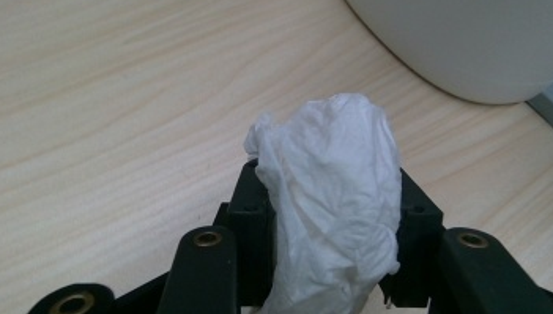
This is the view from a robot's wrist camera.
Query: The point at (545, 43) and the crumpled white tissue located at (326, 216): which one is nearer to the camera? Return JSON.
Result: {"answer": "crumpled white tissue located at (326, 216)"}
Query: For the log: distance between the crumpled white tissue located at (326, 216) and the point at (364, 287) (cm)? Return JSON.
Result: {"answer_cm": 1.8}
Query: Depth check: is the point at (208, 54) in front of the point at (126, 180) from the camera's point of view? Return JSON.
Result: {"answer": false}
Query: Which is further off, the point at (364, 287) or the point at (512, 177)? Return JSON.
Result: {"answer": "point at (512, 177)"}
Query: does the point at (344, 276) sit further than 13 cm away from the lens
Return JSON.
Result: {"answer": false}
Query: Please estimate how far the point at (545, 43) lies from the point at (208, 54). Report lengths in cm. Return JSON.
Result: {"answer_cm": 17.1}
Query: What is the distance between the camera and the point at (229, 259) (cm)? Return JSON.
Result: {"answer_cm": 6.6}
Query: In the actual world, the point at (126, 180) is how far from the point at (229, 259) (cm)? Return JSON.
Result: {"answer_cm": 12.2}
